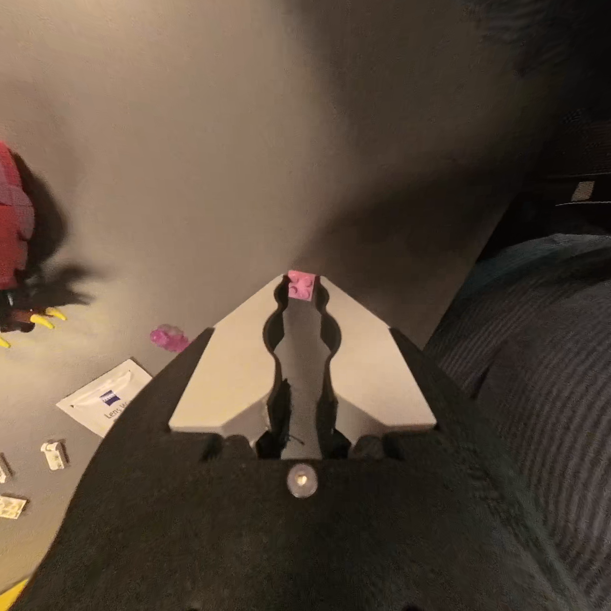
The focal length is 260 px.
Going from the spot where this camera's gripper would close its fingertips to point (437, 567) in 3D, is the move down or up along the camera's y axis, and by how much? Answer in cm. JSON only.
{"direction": "down", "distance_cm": 5.6}

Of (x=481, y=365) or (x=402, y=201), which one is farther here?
(x=481, y=365)

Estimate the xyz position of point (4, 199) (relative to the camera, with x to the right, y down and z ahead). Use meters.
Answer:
(-0.124, -0.044, 0.106)

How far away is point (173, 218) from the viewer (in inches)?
5.25

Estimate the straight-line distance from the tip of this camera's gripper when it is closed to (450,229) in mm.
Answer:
96

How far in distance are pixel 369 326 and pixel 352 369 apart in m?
0.023

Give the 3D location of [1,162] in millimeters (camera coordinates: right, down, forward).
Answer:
(-123, -58, 104)

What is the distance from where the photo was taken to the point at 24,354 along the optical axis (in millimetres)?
147

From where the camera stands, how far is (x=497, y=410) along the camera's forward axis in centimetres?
16.2

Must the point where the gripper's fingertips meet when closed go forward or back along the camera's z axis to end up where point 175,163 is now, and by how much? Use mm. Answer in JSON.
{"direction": "back", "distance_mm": 28}

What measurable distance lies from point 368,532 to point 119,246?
0.515 feet

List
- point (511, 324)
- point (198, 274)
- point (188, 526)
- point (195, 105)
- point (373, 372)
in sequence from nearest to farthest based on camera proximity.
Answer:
point (188, 526) → point (373, 372) → point (195, 105) → point (198, 274) → point (511, 324)

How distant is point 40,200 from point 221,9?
0.385 ft

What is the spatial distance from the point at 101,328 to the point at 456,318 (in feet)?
0.838

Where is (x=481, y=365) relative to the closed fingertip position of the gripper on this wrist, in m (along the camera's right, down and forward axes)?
(0.126, 0.058, 0.032)

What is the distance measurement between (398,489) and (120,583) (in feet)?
0.155

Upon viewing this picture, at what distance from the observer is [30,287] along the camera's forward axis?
0.134 m

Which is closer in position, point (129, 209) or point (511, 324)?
point (129, 209)

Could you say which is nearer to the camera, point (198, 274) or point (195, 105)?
point (195, 105)

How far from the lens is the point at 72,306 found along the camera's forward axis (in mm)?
141

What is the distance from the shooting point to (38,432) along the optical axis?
6.58 inches

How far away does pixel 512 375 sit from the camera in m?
0.161

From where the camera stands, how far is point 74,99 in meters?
0.109

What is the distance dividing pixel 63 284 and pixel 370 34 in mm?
196

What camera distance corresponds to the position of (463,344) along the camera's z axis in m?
0.201

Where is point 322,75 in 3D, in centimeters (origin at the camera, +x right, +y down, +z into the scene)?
(0.8, -10.8, 12.0)

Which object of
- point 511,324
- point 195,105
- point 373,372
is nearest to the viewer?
point 373,372
